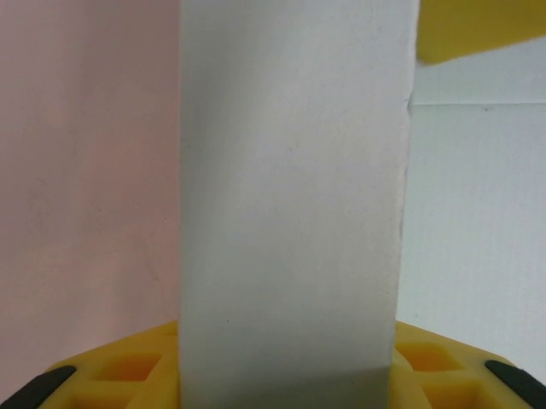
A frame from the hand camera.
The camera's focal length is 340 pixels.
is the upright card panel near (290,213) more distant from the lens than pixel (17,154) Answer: No.
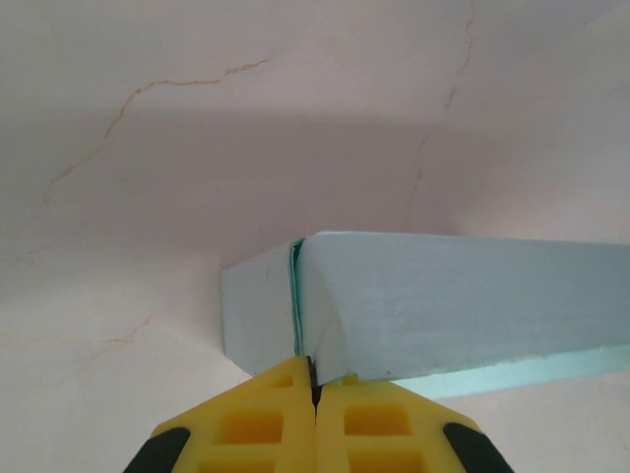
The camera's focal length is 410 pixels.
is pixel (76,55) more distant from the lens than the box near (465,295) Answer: Yes.
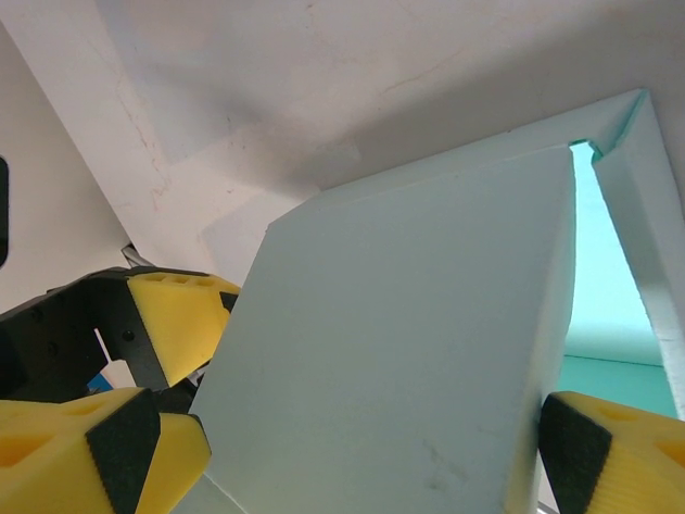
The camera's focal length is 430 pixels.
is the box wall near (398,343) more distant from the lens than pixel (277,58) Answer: No.
